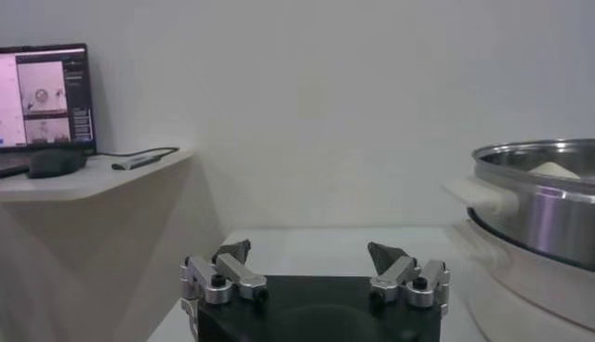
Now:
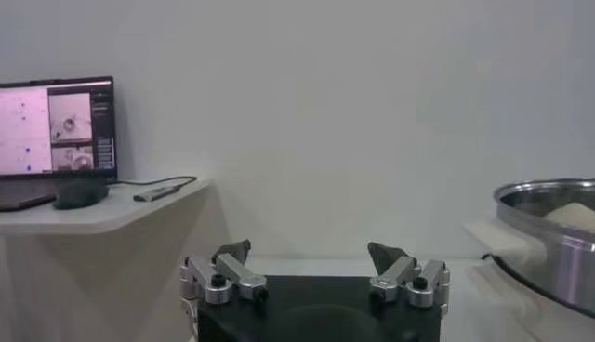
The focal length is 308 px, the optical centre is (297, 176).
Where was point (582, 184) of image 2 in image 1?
[556, 145]
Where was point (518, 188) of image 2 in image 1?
[496, 149]
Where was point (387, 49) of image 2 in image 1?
[371, 14]
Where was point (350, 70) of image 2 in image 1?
[333, 36]
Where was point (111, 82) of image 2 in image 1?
[84, 49]
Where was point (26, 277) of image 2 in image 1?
[6, 254]
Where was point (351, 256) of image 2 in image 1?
[336, 225]
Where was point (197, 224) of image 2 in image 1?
[181, 196]
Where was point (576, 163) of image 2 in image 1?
[555, 129]
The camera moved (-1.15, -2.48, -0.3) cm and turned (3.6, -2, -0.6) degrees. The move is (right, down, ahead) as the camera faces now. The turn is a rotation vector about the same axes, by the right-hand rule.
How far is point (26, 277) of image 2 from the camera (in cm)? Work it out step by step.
Same point in image 1: (6, 254)
Lens distortion: small
Corrected for the turn = (6, 254) rotated by (-3.6, 2, 0.6) degrees = (20, 269)
Parallax in y = 269 - 277 = -8 px, too small to triangulate
Depth ~ 85.8 cm
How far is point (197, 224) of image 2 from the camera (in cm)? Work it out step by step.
Same point in image 1: (181, 196)
Lens distortion: small
Corrected for the turn = (181, 196) rotated by (-3.6, 2, 0.6) degrees = (192, 214)
Parallax in y = 214 - 224 = -10 px
Pixels from centre = 214 - 176 = 38 px
Depth = (focal length * move down - pixels from centre * move ahead) / parallax = (308 * (-2.48) - 38 * (-0.3)) / (-10) = (-763.84 - (-11.4)) / (-10) = -752.44 / (-10) = 75.2 cm
